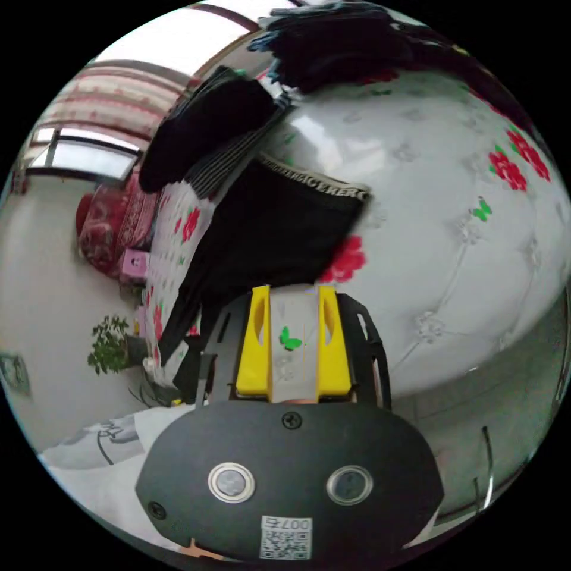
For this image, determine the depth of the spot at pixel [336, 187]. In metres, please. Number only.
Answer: 0.220
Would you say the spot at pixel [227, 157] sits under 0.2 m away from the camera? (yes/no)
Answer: No
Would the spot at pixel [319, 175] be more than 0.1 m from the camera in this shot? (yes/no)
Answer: Yes
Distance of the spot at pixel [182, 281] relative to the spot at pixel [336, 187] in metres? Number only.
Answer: 0.546
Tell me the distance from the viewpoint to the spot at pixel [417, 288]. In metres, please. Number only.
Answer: 0.157
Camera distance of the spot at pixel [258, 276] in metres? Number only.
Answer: 0.300
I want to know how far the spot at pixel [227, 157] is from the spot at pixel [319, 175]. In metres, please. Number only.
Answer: 0.331
